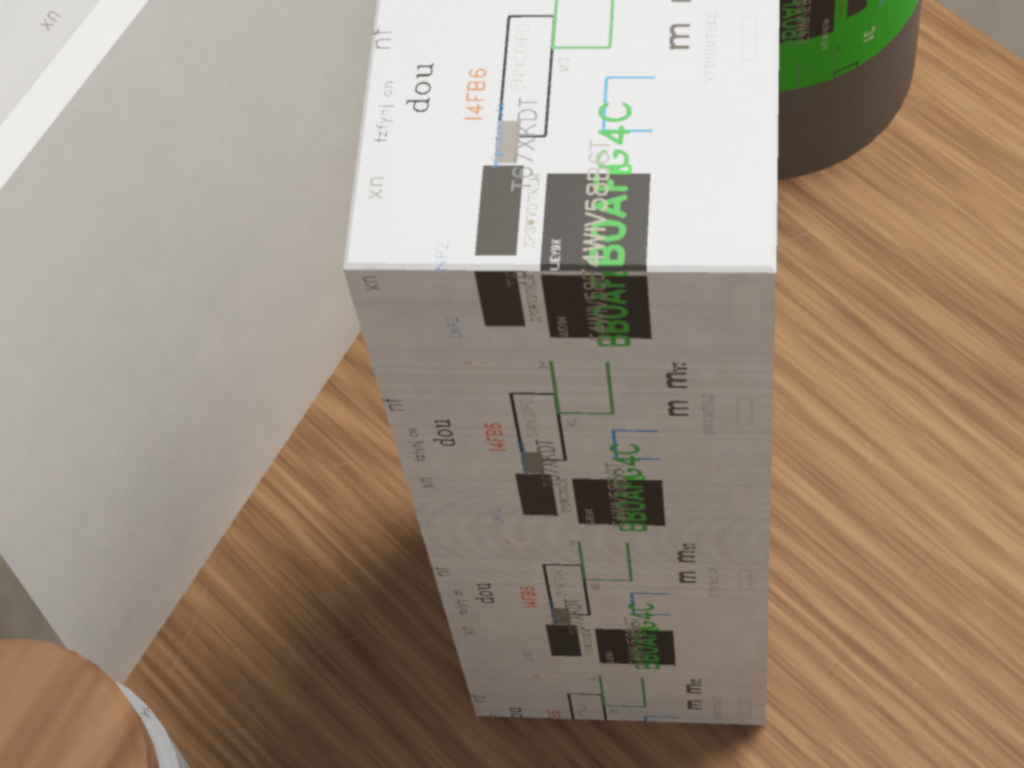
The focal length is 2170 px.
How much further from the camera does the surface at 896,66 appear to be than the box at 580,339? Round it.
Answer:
21 cm
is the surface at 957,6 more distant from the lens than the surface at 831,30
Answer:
yes
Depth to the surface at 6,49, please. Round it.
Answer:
54 cm
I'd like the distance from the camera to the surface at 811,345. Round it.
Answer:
57 cm
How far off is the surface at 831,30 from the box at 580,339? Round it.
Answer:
21 cm
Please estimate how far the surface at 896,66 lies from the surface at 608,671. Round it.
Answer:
19 cm
